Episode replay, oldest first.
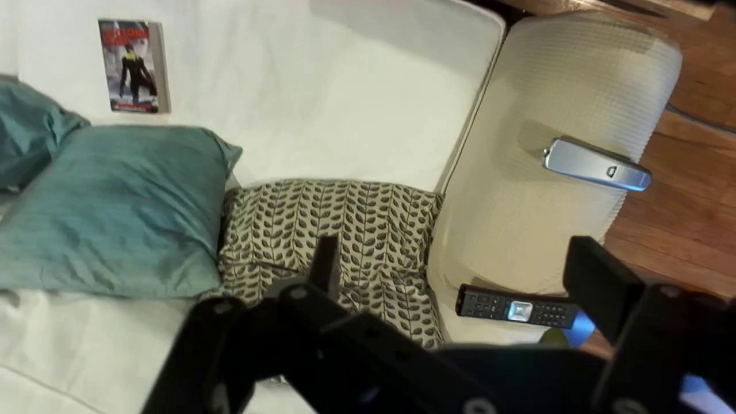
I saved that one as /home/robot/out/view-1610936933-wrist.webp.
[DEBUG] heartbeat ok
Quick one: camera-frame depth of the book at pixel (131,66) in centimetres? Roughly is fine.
82

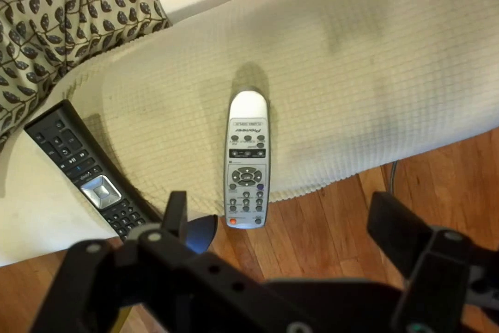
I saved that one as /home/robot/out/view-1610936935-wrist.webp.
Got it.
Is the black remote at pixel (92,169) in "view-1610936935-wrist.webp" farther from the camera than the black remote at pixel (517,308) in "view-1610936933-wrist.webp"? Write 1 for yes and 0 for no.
0

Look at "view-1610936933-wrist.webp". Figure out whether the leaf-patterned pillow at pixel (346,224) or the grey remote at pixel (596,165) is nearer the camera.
grey remote

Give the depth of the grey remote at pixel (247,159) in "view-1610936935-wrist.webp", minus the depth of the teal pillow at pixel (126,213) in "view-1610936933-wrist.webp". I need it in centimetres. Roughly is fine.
-40

